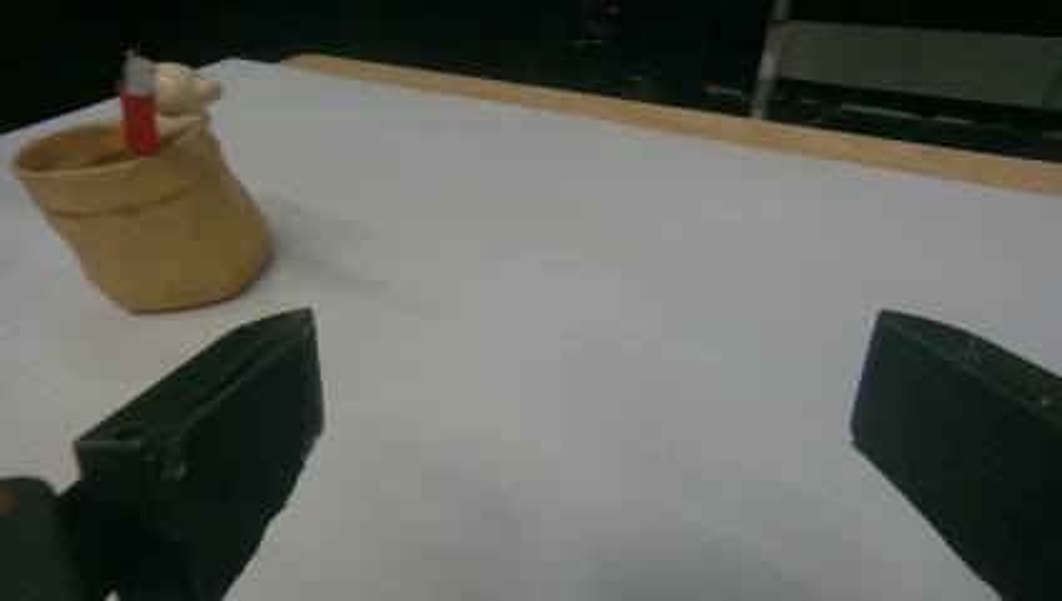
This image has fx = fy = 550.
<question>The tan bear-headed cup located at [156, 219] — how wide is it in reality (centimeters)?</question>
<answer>7.5 centimeters</answer>
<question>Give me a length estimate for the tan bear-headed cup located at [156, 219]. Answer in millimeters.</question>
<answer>105 millimeters</answer>
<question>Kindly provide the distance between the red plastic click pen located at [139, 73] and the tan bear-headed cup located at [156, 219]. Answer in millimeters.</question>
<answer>61 millimeters</answer>
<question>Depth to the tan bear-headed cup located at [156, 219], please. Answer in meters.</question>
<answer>0.237 meters</answer>
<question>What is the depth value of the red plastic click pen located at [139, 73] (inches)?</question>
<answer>8.1 inches</answer>
